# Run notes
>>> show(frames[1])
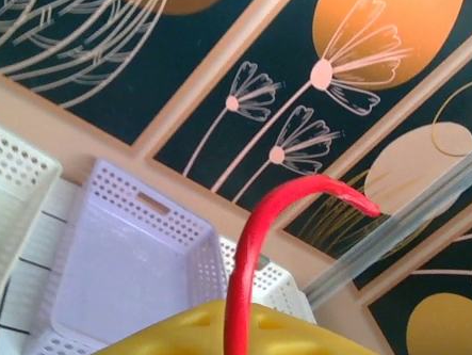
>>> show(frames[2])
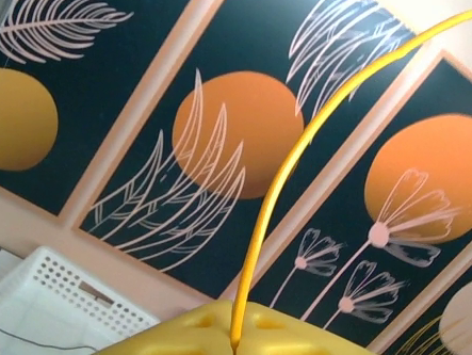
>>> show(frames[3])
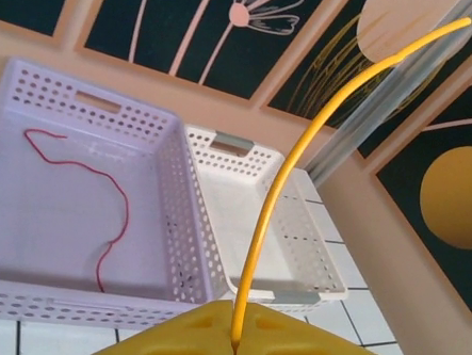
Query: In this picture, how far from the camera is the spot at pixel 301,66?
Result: 75.2 centimeters
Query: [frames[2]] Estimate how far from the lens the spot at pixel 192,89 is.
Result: 68.8 centimeters
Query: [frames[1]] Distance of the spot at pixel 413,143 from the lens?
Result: 86.6 centimeters
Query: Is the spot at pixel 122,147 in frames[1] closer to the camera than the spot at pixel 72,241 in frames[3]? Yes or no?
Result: no
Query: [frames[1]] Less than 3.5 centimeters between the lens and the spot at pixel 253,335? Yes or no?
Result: no
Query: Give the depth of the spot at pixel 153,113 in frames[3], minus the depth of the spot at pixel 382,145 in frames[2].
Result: -10.9 centimeters
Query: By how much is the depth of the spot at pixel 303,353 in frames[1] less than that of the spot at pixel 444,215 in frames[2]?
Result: 74.5 centimeters
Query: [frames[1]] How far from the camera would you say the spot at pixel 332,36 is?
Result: 67.7 centimeters
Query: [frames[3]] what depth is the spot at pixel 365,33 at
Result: 74.1 centimeters
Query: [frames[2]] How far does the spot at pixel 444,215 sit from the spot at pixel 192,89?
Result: 53.5 centimeters
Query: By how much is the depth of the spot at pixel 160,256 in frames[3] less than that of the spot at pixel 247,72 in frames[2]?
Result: 12.6 centimeters
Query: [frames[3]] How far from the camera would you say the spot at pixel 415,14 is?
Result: 74.3 centimeters
